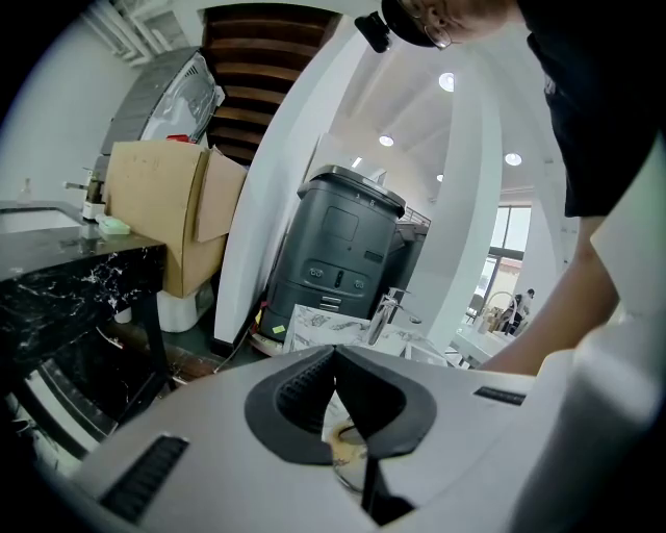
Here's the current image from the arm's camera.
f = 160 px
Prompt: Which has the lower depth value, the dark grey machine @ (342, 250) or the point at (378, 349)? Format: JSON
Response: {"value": "point at (378, 349)"}

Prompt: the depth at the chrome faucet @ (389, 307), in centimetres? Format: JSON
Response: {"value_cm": 39.1}

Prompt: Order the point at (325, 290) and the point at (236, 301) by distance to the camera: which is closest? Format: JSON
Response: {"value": "point at (236, 301)"}

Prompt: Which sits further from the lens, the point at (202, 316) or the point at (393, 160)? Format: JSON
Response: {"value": "point at (393, 160)"}

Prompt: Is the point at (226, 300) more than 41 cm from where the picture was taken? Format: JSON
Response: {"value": true}

